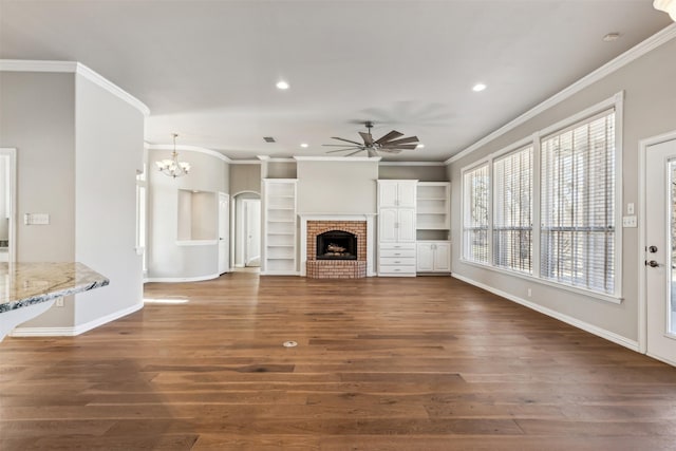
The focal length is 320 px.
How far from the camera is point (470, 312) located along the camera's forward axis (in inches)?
179

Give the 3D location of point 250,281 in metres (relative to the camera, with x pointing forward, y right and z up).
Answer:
(7.08, -1.94, -1.25)

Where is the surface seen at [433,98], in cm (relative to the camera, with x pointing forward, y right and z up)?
(439, 132, 175)

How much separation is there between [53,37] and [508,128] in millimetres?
6080

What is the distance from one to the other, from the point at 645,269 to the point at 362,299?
3.53 metres

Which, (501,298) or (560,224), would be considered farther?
(501,298)

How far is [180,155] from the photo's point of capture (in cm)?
703

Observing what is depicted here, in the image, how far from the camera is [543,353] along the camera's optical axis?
10.00ft

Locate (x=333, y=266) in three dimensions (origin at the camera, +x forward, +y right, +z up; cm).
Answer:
(757, -11, -98)

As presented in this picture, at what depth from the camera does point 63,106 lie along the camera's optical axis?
3.54 metres

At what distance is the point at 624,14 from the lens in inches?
103

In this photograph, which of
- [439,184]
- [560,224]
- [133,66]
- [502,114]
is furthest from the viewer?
[439,184]

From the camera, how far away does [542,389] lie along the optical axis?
2365 millimetres

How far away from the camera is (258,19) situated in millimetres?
2725

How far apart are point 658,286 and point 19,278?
457 centimetres

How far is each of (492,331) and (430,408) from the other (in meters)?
1.99

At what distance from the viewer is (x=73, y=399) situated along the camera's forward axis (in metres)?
2.20

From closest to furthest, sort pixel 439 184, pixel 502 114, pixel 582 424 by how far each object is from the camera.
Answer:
pixel 582 424, pixel 502 114, pixel 439 184

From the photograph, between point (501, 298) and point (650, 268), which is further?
point (501, 298)

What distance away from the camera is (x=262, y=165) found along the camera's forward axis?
8109 millimetres

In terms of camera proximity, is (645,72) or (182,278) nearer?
(645,72)

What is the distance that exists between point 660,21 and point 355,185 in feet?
19.0

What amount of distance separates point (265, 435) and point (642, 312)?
3.56 m
